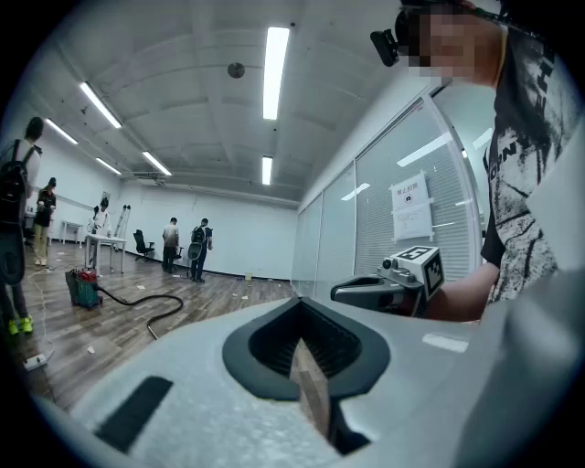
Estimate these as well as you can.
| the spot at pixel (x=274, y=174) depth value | 4.25m |
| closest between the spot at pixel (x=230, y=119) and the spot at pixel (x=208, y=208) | the spot at pixel (x=230, y=119) |
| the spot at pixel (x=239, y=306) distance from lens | 2.14m |
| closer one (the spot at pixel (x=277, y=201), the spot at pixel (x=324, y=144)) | the spot at pixel (x=324, y=144) |
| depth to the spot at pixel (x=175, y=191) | 3.94m |
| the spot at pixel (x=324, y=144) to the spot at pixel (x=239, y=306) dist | 3.77m |
